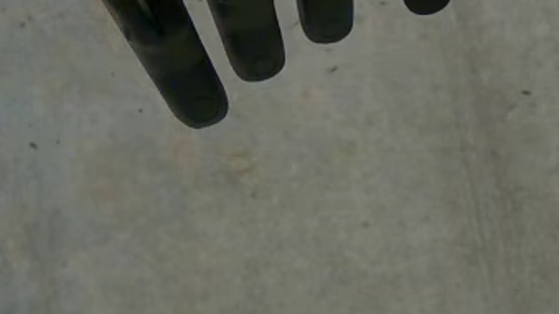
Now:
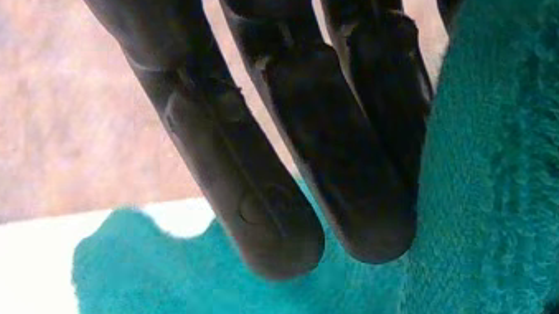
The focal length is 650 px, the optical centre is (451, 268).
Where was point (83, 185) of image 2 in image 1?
out of view
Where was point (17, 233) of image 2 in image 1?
out of view
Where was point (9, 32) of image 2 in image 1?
out of view
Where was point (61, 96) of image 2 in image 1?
out of view
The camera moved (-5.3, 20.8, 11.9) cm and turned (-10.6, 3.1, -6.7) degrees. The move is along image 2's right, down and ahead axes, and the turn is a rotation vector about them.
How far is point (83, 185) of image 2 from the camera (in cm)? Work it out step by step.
Match in image 1: out of view, so can't triangulate
Estimated depth ~ 60.9 cm
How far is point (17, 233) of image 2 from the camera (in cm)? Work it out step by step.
Match in image 1: out of view, so can't triangulate
Estimated depth ~ 55.3 cm
